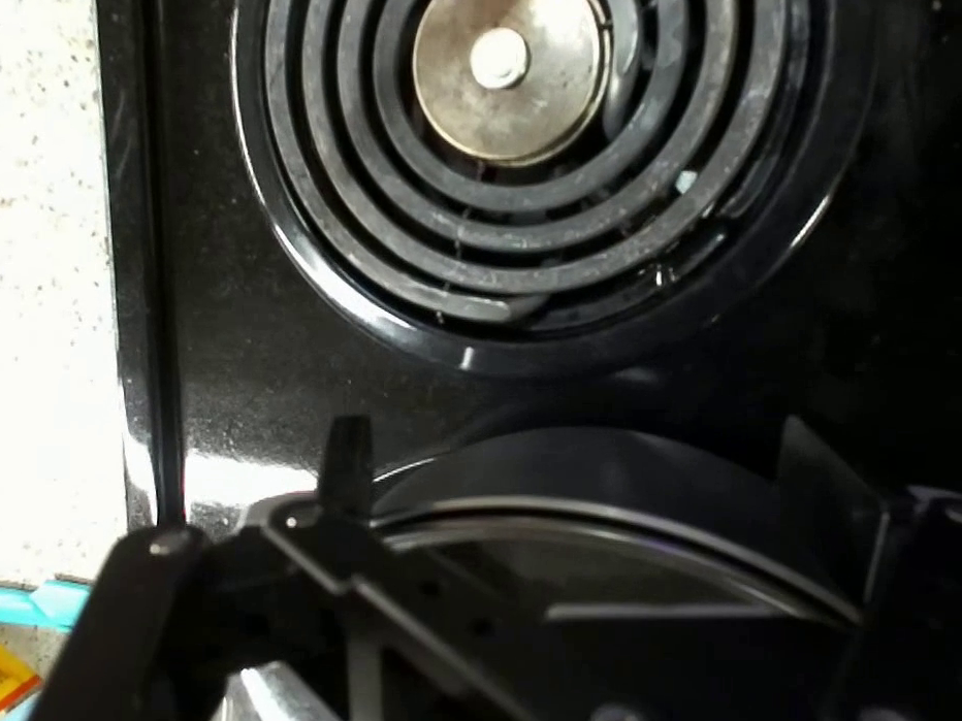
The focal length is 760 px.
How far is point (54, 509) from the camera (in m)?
0.39
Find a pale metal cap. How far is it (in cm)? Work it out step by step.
Location: (507, 103)
Edges: (413, 83), (603, 83)
Size in the image = 603 - 413 = 190 px
Physical size ~ 5.3 cm
Distance = focal length * physical size / size in the image = 760 * 5.3 / 190 = 21.2 cm
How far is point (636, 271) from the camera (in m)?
0.22
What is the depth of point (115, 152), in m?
0.26
